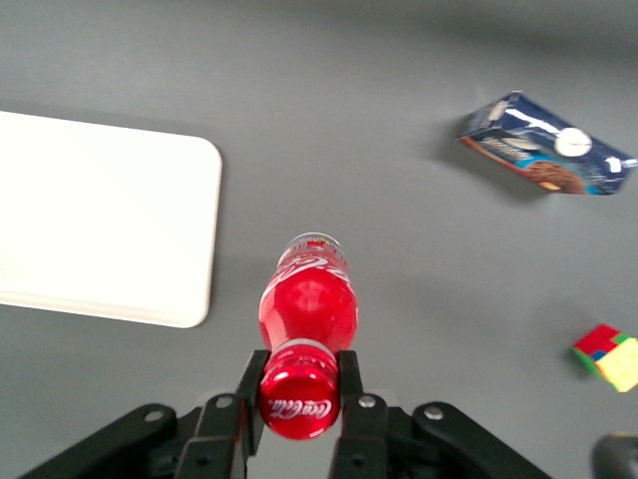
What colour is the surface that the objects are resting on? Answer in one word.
Grey
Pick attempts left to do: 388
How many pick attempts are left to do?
388 pick attempts
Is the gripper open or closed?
The gripper is partly open, with its fingers on either side of the bottle.
how far between the surface at (303, 412) and the bottle at (308, 303)
(in cm)
5.7
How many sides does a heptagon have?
Seven sides
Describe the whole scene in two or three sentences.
A black gripper is at a red Coca-Cola bottle above a plain grey surface. A white rounded rectangular object lies on the left, with a dark blue snack packet at the upper right and a colourful puzzle cube at the right. Part of a dark object also shows at the lower right edge.
